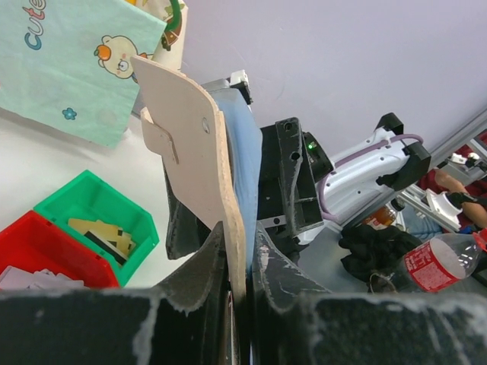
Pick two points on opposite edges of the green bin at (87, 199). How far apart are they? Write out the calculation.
Real span ≈ 18.0 cm
Edges: (63, 186), (145, 258)
Apparent span = √((145 - 63)² + (258 - 186)²) = 109 px
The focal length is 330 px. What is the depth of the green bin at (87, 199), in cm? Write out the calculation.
Distance = focal length × real span / apparent span = 330 × 18.0 / 109 = 54.5 cm
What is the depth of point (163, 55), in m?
0.565
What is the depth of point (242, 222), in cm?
11.0
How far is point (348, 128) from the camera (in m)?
0.842
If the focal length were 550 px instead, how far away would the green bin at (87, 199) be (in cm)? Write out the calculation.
Distance = focal length × real span / apparent span = 550 × 18.0 / 109 = 90.8 cm
